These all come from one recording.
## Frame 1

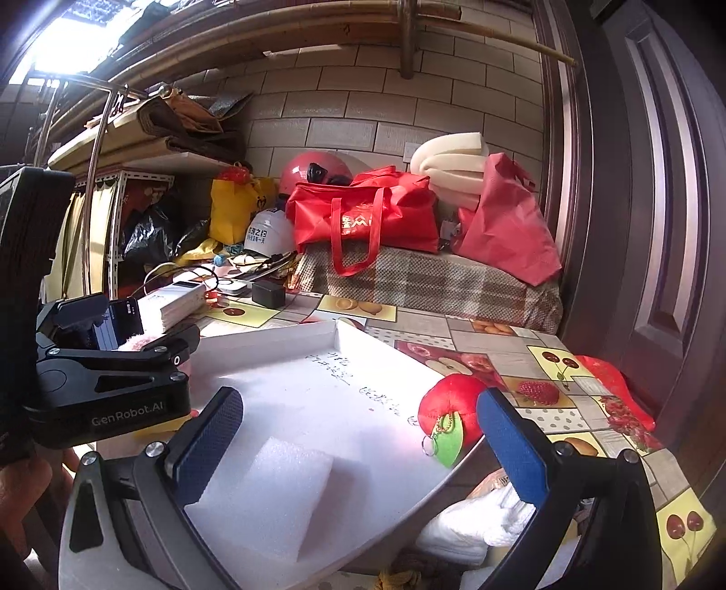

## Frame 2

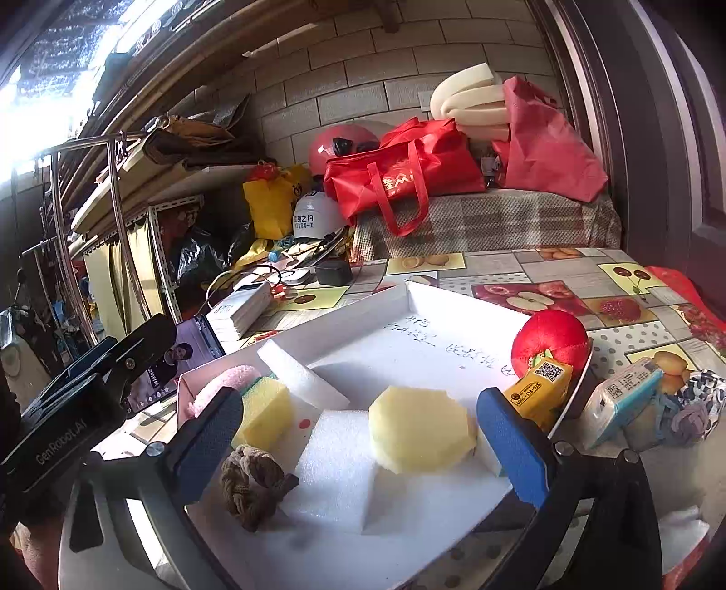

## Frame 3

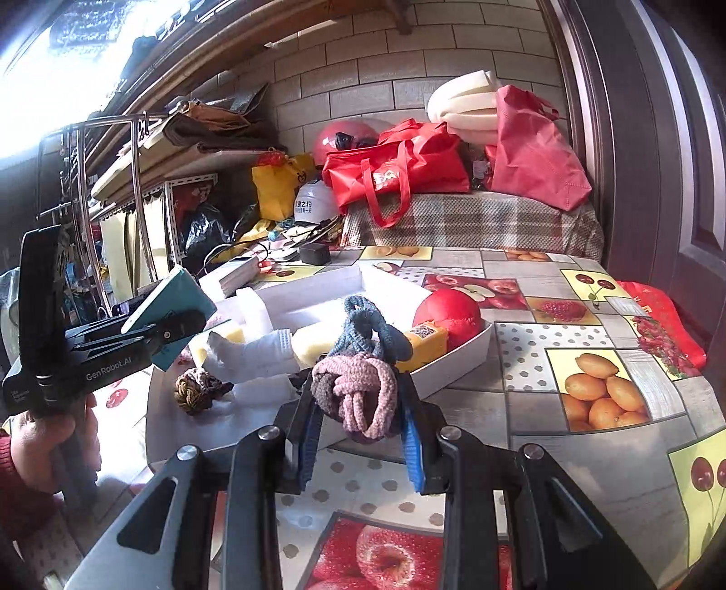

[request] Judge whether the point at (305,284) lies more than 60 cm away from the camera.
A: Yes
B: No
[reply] B
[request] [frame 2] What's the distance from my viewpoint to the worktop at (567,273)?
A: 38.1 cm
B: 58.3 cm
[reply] A
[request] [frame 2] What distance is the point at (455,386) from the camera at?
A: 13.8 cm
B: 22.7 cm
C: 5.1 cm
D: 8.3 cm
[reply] B
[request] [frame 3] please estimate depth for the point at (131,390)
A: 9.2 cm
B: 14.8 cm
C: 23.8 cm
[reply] C
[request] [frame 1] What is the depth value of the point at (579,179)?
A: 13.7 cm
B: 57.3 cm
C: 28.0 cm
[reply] B
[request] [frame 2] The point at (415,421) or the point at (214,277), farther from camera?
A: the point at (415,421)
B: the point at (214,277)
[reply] B
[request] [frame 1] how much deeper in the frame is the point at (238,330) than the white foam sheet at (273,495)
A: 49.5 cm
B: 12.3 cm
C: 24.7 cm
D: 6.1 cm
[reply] C
